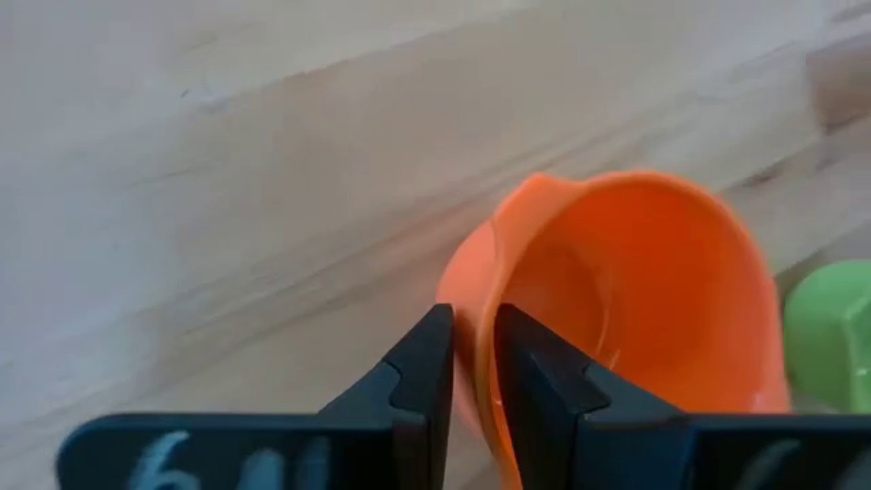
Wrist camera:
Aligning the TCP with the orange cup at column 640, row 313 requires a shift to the right.
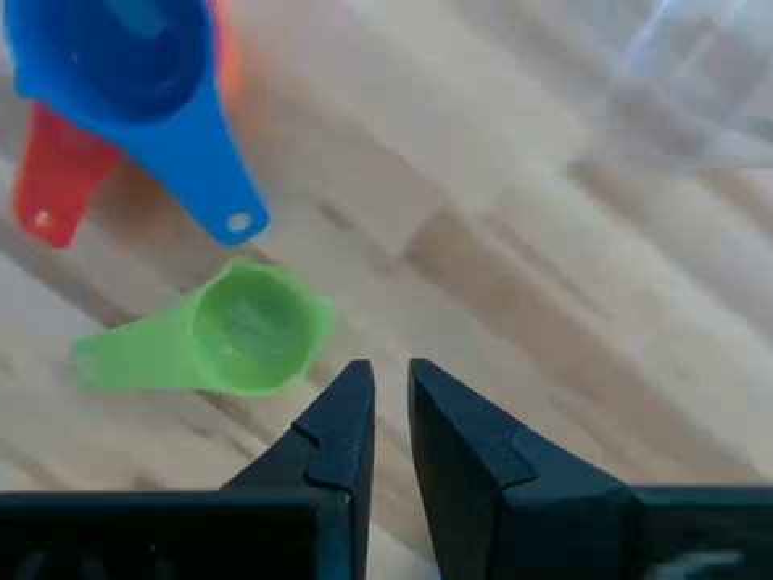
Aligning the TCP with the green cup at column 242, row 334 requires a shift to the left.
